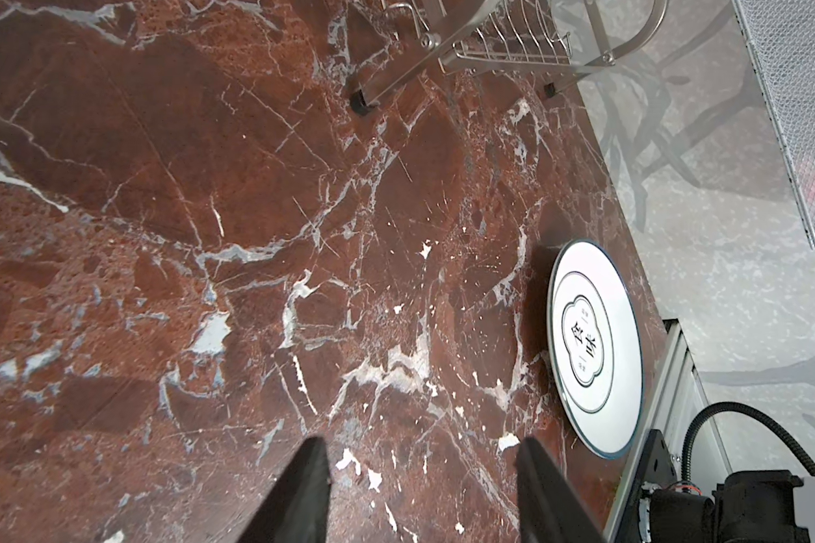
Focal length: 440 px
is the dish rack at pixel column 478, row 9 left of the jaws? no
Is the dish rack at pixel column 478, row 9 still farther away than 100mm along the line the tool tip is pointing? yes
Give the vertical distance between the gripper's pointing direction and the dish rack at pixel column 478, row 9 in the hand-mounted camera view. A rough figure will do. up 75mm
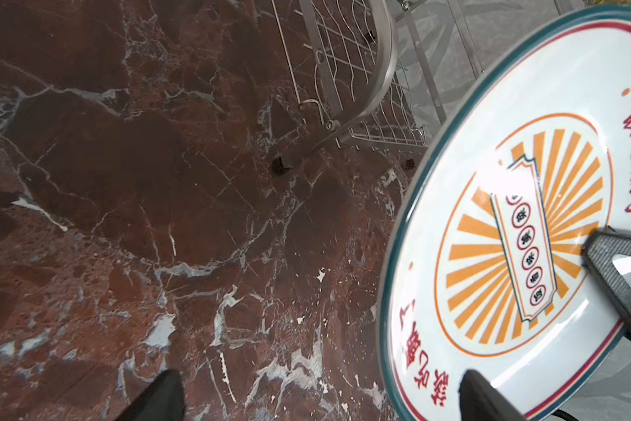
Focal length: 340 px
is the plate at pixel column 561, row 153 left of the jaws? no
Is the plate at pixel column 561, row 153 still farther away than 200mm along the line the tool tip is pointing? no
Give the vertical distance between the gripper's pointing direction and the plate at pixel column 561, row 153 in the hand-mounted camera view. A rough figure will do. up 35mm
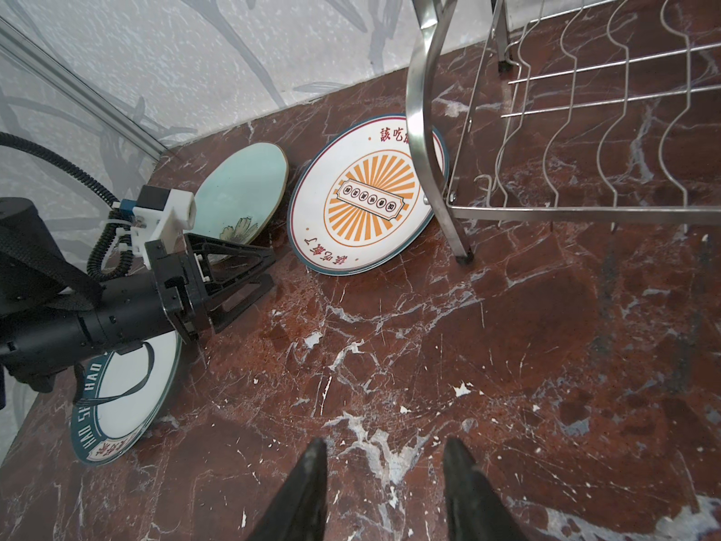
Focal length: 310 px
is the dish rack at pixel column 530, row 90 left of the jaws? no
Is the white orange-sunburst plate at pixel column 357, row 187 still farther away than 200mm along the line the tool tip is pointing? yes
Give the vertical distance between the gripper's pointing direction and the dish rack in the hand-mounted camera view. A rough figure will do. up 106mm
